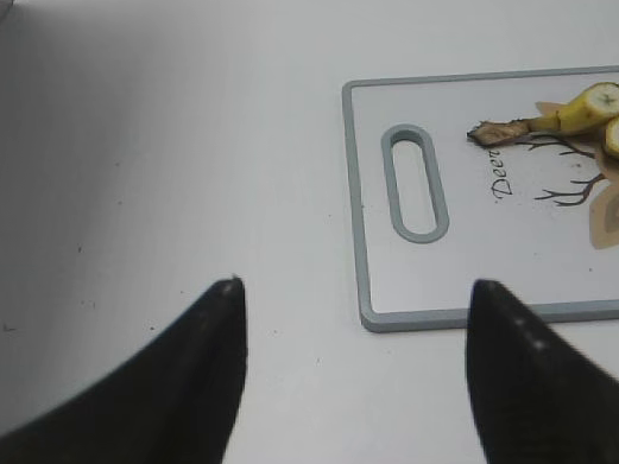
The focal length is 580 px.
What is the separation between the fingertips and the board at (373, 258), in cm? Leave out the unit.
27.3

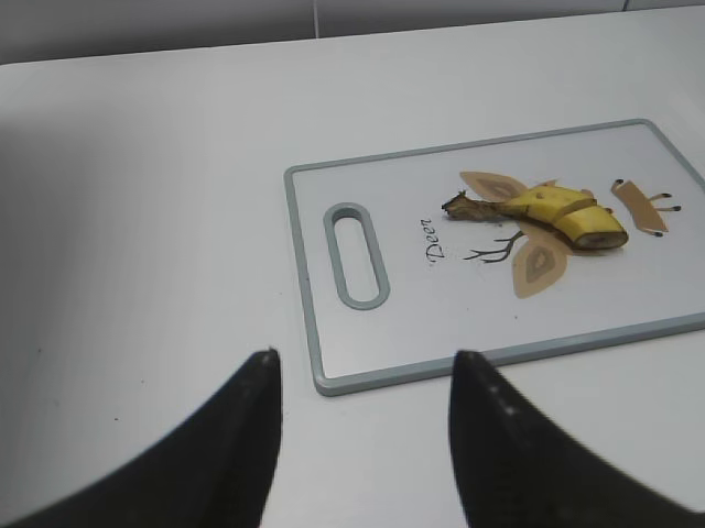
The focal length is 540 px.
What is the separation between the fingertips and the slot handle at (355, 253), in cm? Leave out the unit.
31.9

